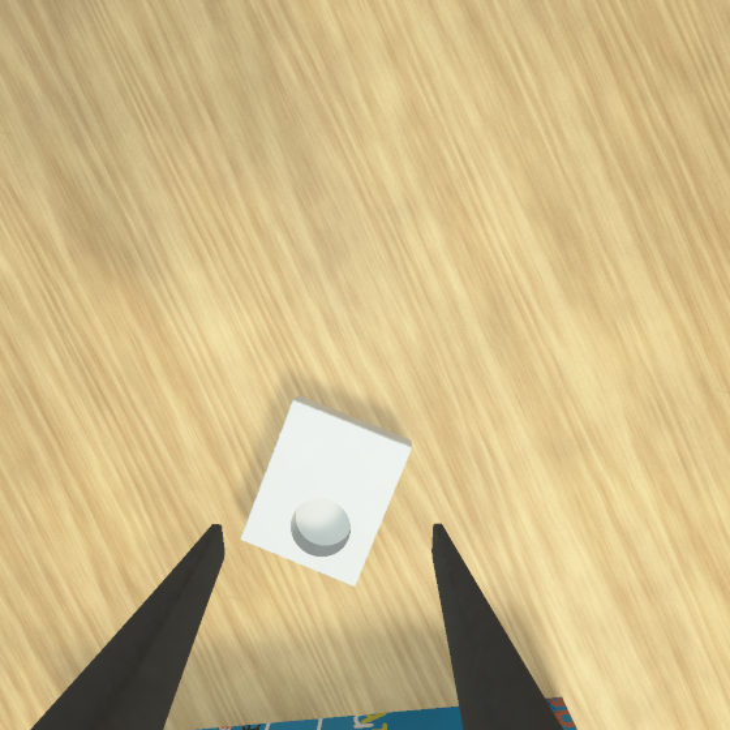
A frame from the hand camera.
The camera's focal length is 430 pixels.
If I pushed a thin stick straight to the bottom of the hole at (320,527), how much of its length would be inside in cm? About 1 cm
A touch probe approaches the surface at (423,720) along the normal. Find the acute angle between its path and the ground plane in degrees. About 0 degrees
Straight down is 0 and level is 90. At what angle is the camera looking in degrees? About 6 degrees
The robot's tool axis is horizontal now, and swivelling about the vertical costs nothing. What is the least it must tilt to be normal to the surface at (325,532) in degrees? About 90 degrees
